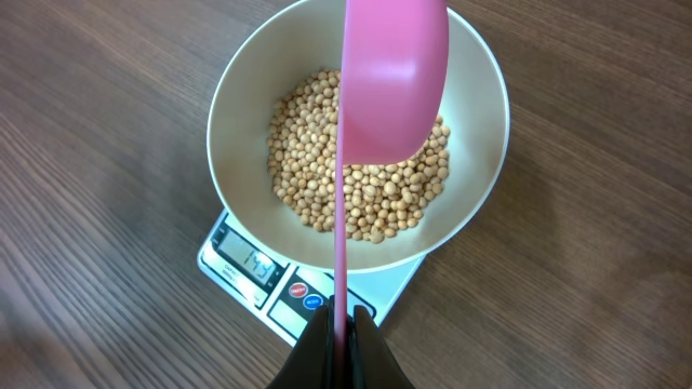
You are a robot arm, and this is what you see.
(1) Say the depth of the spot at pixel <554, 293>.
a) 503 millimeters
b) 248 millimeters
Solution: b
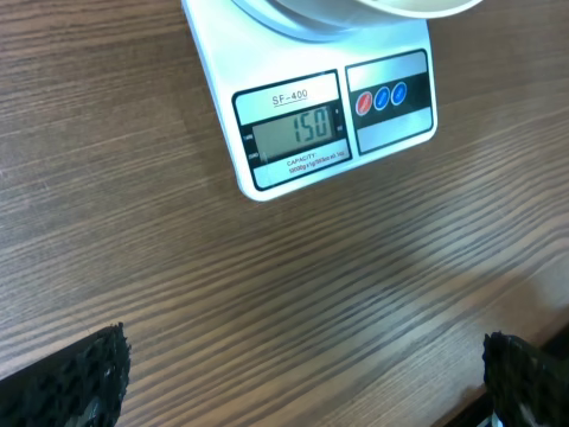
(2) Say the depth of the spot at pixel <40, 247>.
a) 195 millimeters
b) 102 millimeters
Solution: a
